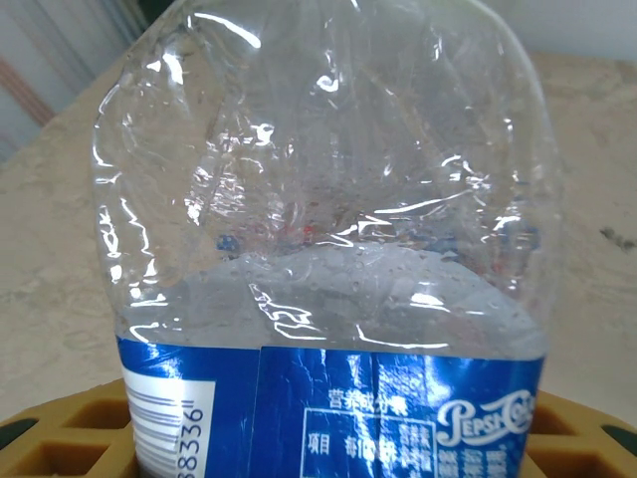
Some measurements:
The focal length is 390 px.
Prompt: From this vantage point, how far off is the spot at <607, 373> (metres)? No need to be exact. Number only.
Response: 0.30

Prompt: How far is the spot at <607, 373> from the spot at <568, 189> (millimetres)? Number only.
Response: 183

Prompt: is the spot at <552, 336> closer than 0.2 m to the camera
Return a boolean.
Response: false

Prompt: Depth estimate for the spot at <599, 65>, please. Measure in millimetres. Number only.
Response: 483

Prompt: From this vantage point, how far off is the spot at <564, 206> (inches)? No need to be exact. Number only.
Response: 15

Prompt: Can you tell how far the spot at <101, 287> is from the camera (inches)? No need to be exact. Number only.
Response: 17

